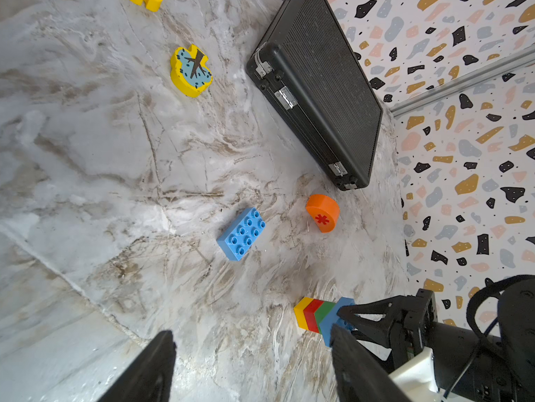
How far must the arm move sideways so the gripper is aligned with the black case at pixel (302, 67)? Reply in plain English. Answer: From here, 3 inches to the right.
In image terms, is the blue lego brick at pixel (244, 230) left of the end effector? Answer: yes
how much up/down does the arm need to go, in the gripper's frame, to face the black case at pixel (302, 67) straight on
Reply in plain English. Answer: Offset is 4 inches up.
How far does the TCP still need to travel forward to reach the level of the black case at pixel (302, 67)? Reply in plain English. Answer: 13 inches ahead.
